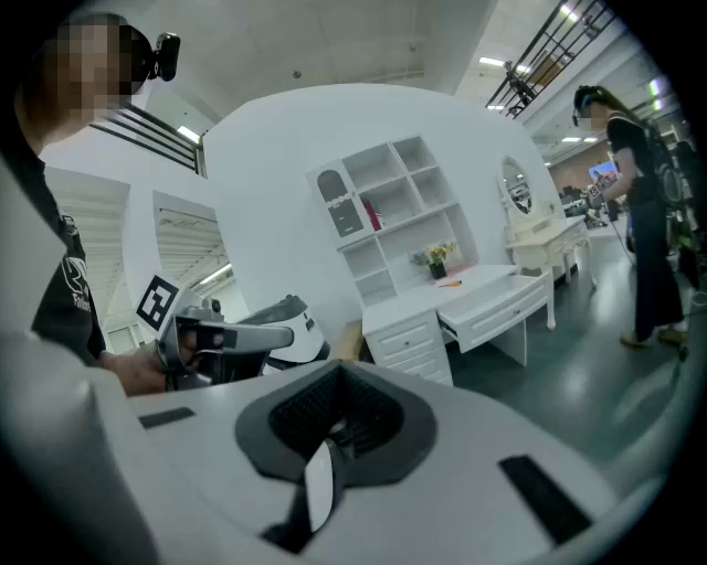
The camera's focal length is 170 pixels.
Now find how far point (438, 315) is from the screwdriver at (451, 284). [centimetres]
The distance is about 30.9 centimetres.
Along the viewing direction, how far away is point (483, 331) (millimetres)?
Depth: 568 millimetres.
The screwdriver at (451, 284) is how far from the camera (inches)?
Estimated at 38.9 inches.
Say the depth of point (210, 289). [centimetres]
Around 332.1 centimetres.
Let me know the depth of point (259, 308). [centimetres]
It's roughly 158.5 centimetres from the lens.
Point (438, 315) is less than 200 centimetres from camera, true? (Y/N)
Y.
